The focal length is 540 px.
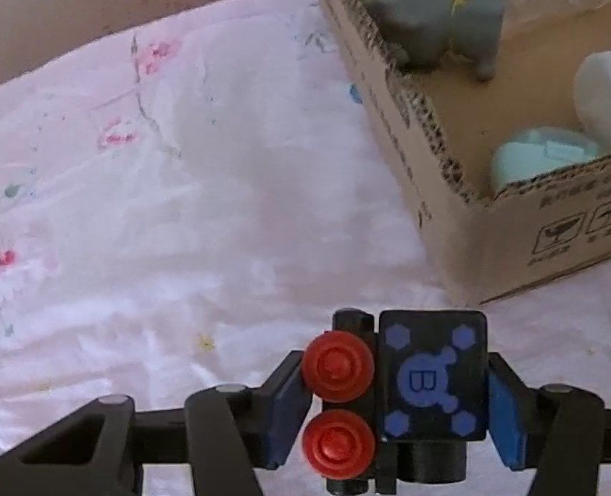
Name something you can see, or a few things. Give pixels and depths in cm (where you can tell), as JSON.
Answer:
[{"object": "black toy wagon", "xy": [432, 380], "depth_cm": 13.0}, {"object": "open cardboard box", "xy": [584, 213], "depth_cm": 16.9}, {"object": "teal case", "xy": [541, 156]}]

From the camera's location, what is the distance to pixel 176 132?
0.956 feet

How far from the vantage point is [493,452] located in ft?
0.59

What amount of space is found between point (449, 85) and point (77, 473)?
24.7cm

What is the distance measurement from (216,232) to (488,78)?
0.16 meters

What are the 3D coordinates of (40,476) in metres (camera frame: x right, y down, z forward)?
(-0.041, 0.034, 0.069)

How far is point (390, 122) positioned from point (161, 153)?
0.13 metres

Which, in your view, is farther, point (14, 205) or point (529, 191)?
point (14, 205)

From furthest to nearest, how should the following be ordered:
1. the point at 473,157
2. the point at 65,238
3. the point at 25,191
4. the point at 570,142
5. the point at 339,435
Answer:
the point at 25,191
the point at 65,238
the point at 473,157
the point at 570,142
the point at 339,435

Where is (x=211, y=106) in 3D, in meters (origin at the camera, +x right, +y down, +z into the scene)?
(-0.055, -0.080, 0.299)

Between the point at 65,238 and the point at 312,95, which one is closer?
the point at 65,238

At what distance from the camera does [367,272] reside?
0.23 metres

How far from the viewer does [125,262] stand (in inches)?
9.80

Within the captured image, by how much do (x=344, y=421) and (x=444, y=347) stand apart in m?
0.03

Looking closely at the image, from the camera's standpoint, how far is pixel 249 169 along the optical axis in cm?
26.7

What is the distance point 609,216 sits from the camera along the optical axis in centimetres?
17.7

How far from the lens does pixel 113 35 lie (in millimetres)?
357

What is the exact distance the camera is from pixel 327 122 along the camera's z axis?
0.915ft
